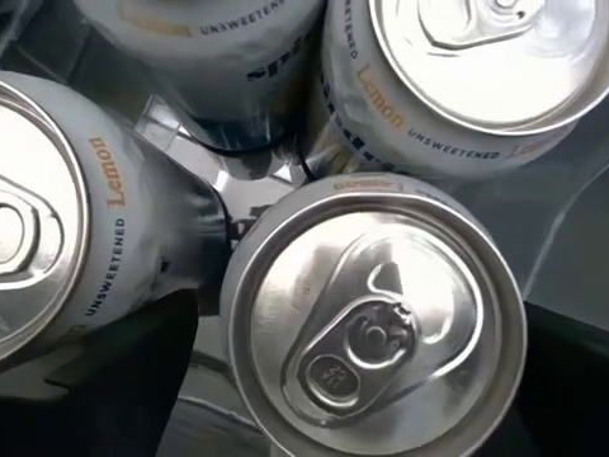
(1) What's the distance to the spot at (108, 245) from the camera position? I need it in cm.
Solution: Maybe 7.6 cm.
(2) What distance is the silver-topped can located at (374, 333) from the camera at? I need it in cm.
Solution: The camera is 7.2 cm from the silver-topped can located at (374, 333).
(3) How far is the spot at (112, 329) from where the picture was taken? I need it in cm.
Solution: Somewhere near 7.8 cm.
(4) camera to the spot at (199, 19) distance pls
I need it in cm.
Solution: Depth: 8.1 cm.
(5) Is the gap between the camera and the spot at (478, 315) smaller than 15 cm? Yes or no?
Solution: Yes.
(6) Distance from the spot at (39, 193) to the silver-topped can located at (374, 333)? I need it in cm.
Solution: I'd say 6.5 cm.
